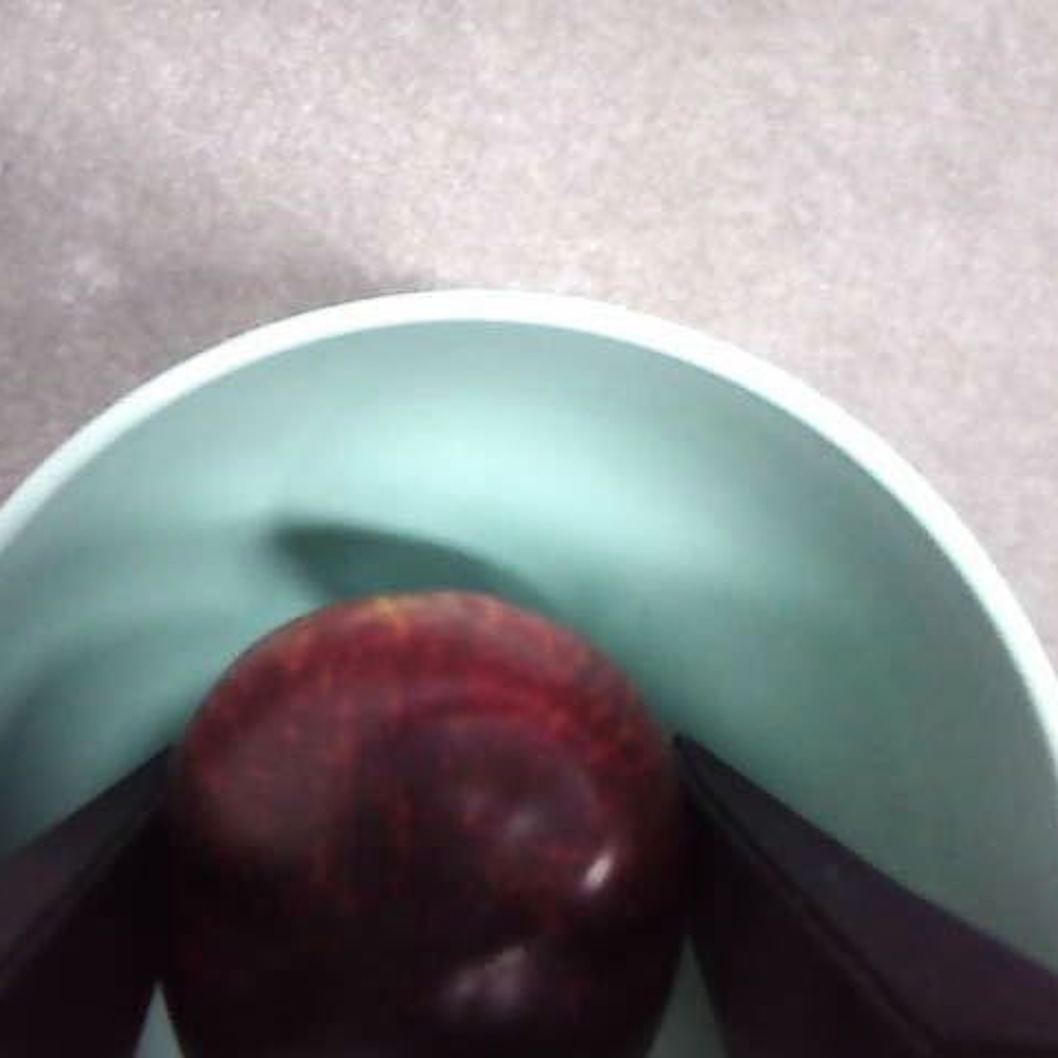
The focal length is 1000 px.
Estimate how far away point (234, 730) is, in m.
0.103
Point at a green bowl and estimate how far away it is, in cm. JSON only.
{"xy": [583, 461], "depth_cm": 13.1}
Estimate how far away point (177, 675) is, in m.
0.142
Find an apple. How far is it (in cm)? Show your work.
Location: (426, 814)
Edge pixels: (170, 824), (684, 824)
Span in pixels = 684 - 170 = 514 px
True span ≈ 5.3 cm
Distance from the camera = focal length * true span / span in pixels = 1000 * 5.3 / 514 = 10.3 cm
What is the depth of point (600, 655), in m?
0.112
